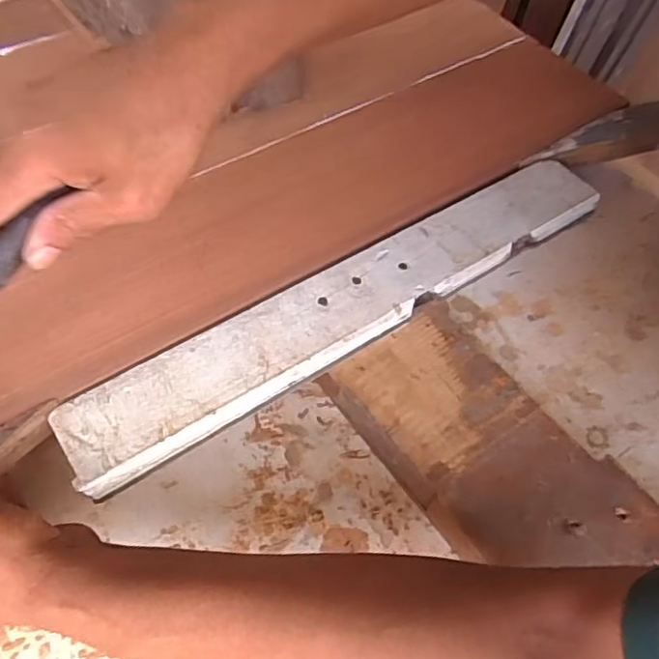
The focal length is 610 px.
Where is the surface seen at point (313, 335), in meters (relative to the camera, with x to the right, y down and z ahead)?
(-0.011, 0.004, 0.438)

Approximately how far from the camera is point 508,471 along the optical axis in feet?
1.355

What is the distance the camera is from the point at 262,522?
0.426 m

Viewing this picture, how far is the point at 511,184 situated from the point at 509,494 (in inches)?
10.80

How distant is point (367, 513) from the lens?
0.434 metres

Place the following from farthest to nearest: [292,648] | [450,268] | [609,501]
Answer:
[450,268]
[609,501]
[292,648]

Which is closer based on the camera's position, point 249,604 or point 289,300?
point 249,604

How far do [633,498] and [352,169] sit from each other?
33.9 cm

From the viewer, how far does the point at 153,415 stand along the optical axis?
15.68 inches

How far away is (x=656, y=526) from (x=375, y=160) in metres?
0.361

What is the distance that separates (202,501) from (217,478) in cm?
2.0

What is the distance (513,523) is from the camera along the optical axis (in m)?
0.397

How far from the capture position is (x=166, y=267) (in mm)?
466

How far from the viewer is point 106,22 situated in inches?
21.28

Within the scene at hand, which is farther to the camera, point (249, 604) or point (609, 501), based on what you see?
point (609, 501)

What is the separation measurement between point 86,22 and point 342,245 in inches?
14.13

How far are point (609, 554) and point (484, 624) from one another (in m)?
0.152

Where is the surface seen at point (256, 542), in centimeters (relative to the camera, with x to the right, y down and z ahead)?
(-5.0, 14.5, 41.7)

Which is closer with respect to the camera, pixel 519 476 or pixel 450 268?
pixel 519 476

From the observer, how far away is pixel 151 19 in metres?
0.473

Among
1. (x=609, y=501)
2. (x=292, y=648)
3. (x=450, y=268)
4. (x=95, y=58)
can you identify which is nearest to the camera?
(x=292, y=648)

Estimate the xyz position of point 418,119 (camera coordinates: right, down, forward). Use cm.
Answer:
(8.5, -20.1, 58.6)

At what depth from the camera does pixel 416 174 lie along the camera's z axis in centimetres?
54.0
